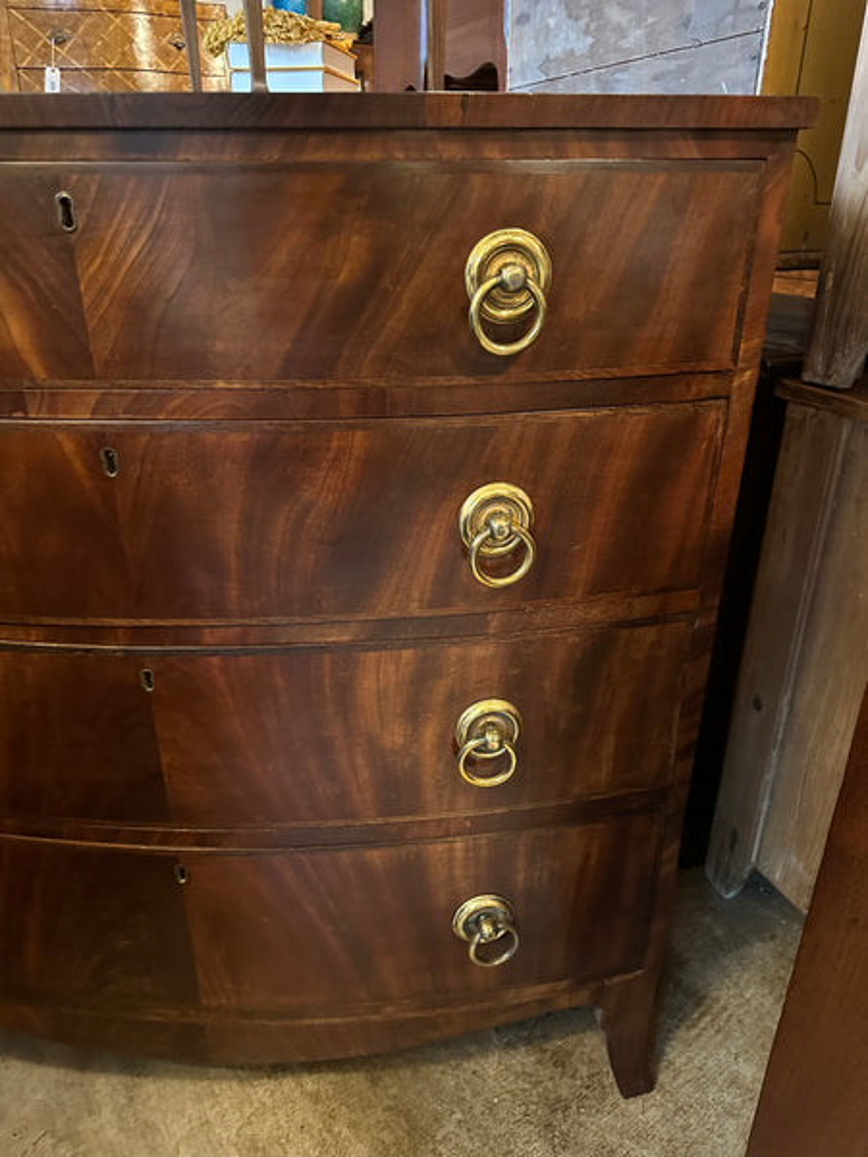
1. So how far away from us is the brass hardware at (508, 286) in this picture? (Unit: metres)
0.748 metres
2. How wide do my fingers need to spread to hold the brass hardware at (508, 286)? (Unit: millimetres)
55 millimetres
